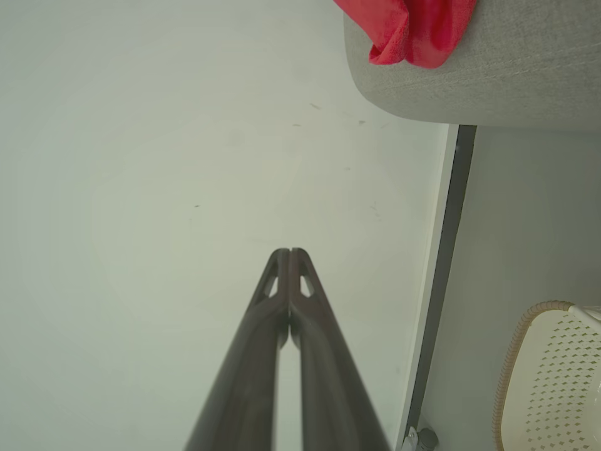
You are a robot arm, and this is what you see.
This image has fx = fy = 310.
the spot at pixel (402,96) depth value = 339 millimeters.
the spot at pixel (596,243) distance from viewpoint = 414 millimeters.
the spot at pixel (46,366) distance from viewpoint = 716 millimeters.
